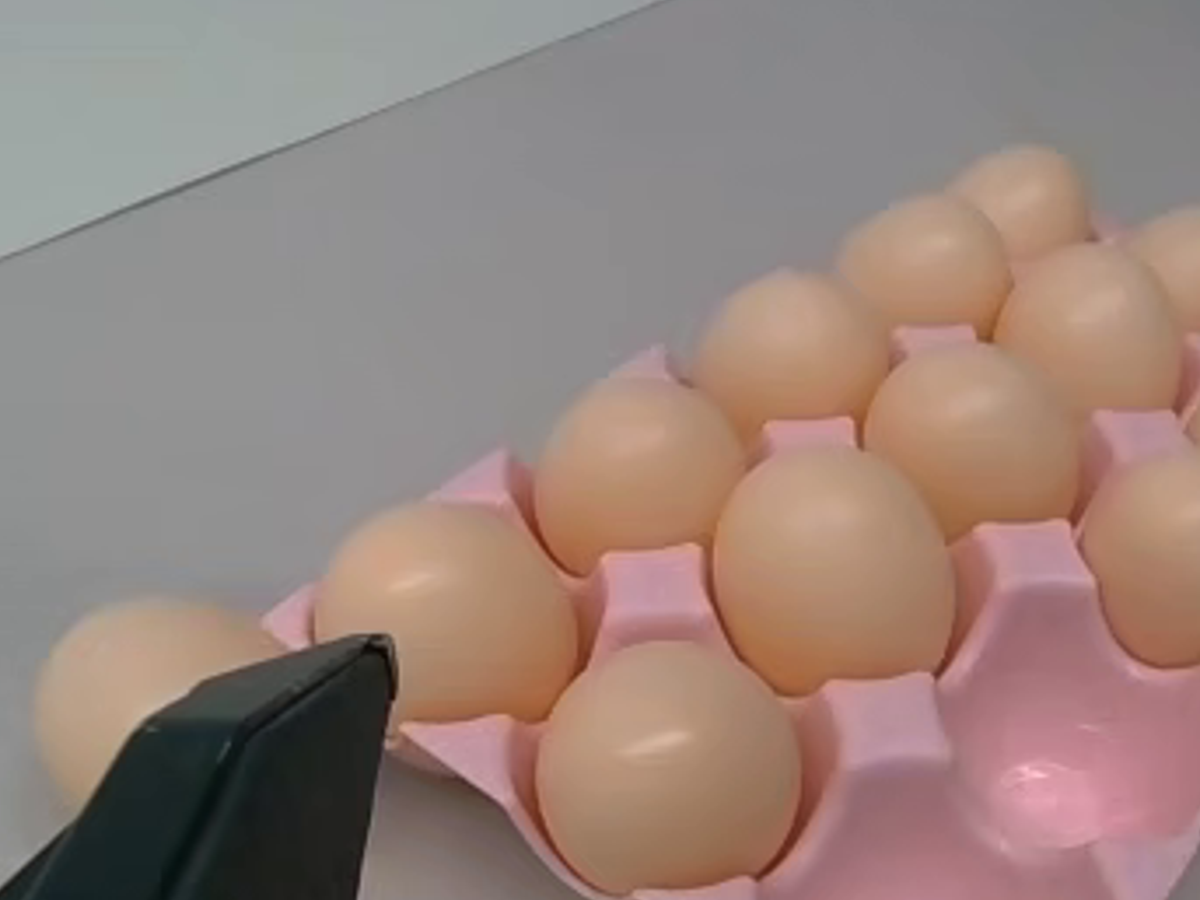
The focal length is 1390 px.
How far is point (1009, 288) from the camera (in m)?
0.293
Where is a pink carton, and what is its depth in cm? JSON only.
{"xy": [1005, 814], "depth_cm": 22.5}
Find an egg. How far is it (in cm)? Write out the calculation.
Location: (669, 751)
Edge pixels: (537, 780), (795, 751)
Size in pixels = √((795 - 537)² + (780 - 751)²) = 260 px
Physical size ≈ 3.6 cm
Depth = focal length × physical size / size in pixels = 1390 × 3.6 / 260 = 19.2 cm
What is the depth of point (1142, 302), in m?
0.277
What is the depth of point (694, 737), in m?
0.186
